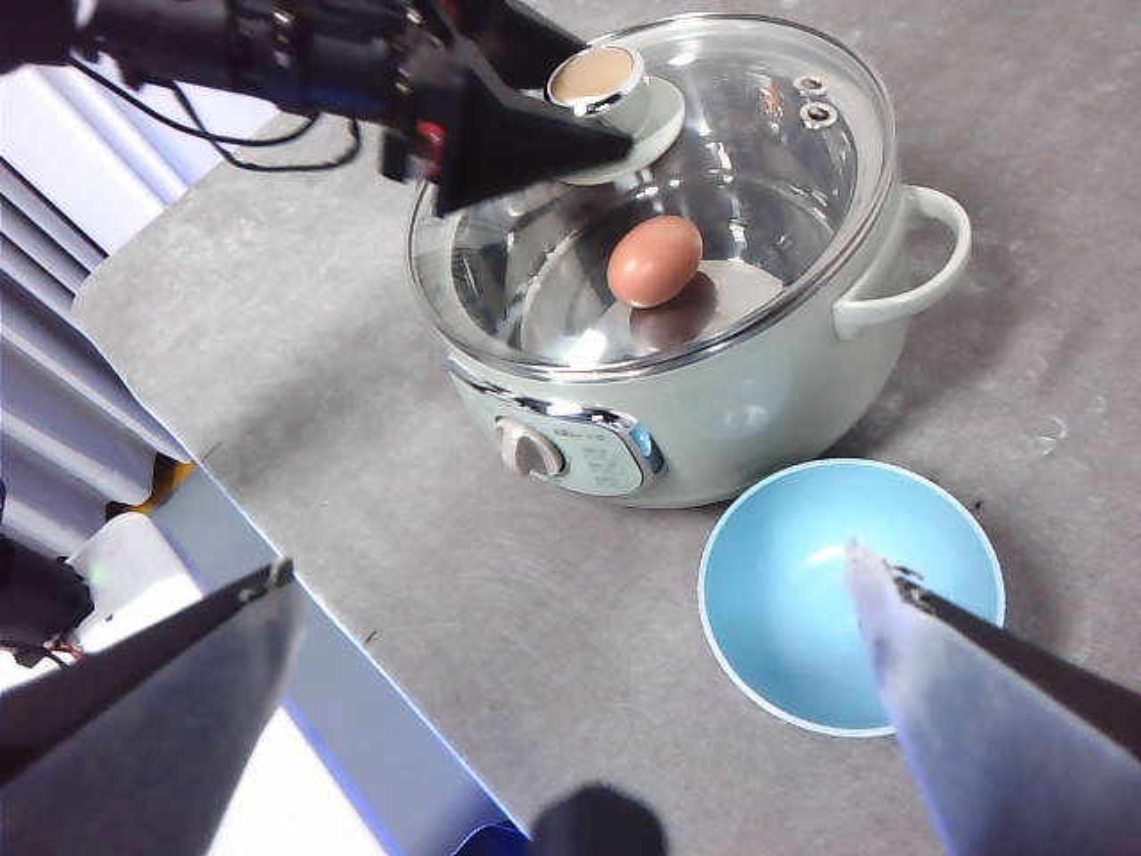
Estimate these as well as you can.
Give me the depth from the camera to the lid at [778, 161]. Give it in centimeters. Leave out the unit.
43.2
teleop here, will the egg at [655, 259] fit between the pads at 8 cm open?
Yes.
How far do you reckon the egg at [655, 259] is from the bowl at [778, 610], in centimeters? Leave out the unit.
19.1
